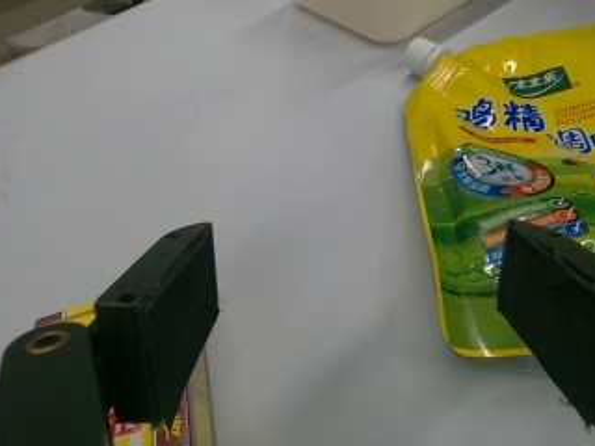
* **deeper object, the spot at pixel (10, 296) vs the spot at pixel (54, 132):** spot at pixel (54, 132)
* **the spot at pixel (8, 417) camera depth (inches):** 2.0
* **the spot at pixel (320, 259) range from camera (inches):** 7.3
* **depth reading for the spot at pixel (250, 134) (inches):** 9.8
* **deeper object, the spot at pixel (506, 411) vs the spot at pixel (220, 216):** spot at pixel (220, 216)
